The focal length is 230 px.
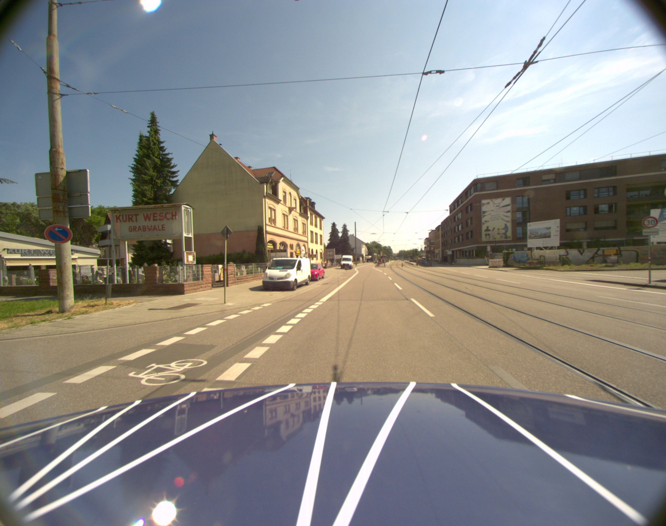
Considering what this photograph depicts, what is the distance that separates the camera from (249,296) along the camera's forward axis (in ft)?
38.6

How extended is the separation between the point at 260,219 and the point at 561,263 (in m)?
34.1

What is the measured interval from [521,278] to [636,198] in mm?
43815

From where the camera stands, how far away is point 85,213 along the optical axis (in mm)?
7314

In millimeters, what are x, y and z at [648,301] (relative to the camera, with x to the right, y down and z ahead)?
(10717, 1232, 7984)

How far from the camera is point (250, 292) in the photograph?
13.4 metres

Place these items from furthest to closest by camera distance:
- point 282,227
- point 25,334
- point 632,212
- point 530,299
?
point 632,212
point 282,227
point 530,299
point 25,334

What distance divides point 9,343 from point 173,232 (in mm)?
7859

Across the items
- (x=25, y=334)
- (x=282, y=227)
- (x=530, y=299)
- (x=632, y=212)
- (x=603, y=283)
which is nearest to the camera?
(x=25, y=334)

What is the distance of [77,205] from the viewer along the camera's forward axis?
734 centimetres

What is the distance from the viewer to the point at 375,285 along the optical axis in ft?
49.7

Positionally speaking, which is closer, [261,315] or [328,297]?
[261,315]

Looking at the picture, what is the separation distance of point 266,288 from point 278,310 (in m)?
5.19

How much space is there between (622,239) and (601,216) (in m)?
4.94

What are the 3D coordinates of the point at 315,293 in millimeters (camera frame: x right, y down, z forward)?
(-1039, 1554, 12934)

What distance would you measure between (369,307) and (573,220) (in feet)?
179

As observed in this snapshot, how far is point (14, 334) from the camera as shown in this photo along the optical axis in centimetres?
573

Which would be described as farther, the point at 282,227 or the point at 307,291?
the point at 282,227

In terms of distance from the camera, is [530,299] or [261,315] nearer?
[261,315]

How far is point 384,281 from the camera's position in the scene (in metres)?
17.3

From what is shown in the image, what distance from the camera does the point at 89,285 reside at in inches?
479

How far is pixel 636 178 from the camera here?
129 feet

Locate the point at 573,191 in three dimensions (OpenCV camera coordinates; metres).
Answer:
(43.33, -13.45, 42.44)
